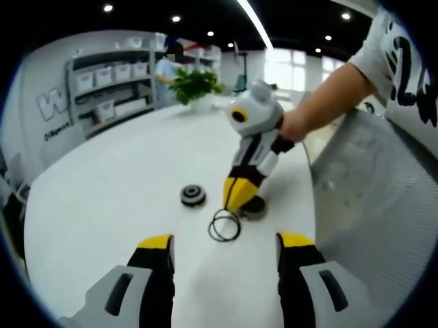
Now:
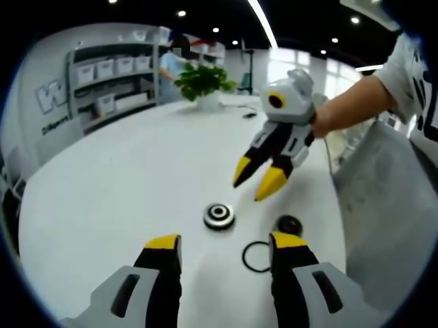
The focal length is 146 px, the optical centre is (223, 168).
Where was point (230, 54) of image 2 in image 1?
[226, 56]
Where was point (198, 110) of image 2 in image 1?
[192, 113]
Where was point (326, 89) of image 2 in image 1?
hidden
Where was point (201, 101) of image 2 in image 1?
[194, 104]
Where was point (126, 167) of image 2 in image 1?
[125, 165]
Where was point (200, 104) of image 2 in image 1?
[194, 107]
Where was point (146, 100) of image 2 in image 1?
[144, 105]
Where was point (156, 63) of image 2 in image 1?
[153, 69]
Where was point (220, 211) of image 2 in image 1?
[194, 192]
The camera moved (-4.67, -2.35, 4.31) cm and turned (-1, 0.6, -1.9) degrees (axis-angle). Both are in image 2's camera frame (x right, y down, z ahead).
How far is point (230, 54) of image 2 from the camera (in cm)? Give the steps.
Match in image 1: (226, 56)
Lens distortion: too large to triangulate
Estimated depth ≈ 374.3 cm
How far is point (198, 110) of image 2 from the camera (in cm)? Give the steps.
Match in image 1: (192, 113)
Lens distortion: small
Without the rotation = (192, 113) rotated by (1, -0.6, 1.9) degrees = (192, 109)
Parallax in x = 192 − 198 = -6 px, too small to triangulate
Estimated depth ≈ 84.5 cm
